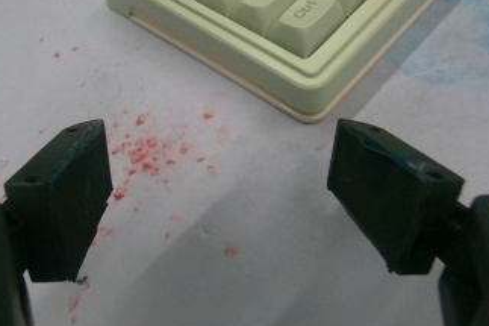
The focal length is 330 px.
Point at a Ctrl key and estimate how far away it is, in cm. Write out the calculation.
Pixel: (311, 20)
Endpoints: (290, 7), (323, 40)
Size in the image = √((323 − 290)² + (40 − 7)²) = 47 px
Physical size ≈ 1.7 cm
Distance = focal length × physical size / size in the image = 330 × 1.7 / 47 = 11.9 cm
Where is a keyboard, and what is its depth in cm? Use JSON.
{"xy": [292, 37], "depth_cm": 11.3}
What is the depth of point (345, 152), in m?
0.095
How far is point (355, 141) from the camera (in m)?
0.091
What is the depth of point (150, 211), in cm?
12.8
